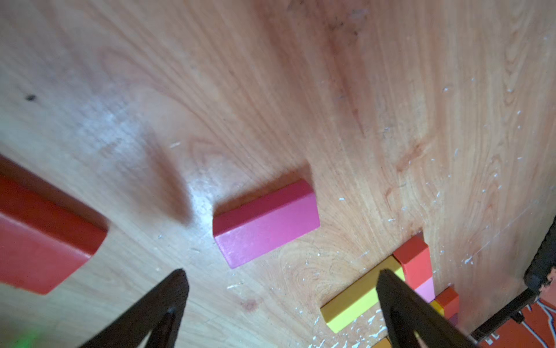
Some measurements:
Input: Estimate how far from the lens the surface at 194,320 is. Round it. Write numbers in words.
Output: six inches
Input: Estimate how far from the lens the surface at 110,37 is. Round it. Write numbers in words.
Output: three inches
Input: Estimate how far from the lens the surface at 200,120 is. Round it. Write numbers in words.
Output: four inches
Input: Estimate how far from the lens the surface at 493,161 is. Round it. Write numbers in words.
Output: eight inches
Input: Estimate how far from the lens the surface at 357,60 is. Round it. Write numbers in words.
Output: four inches
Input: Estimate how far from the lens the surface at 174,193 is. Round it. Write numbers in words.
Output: four inches
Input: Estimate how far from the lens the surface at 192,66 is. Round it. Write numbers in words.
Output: three inches
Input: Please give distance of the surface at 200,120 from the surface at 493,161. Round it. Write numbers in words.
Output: ten inches
